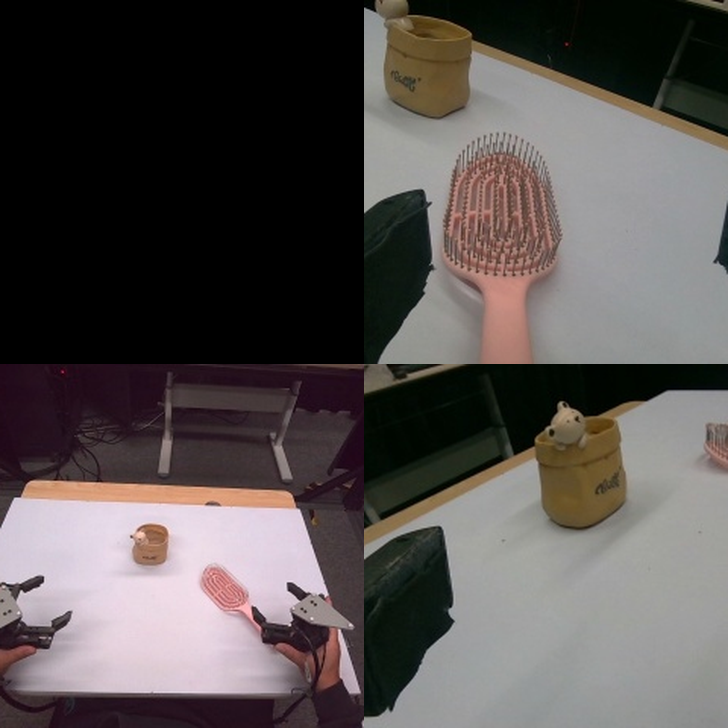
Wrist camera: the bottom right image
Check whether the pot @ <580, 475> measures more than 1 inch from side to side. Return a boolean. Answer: true
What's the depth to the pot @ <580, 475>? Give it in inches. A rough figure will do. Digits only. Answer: 12
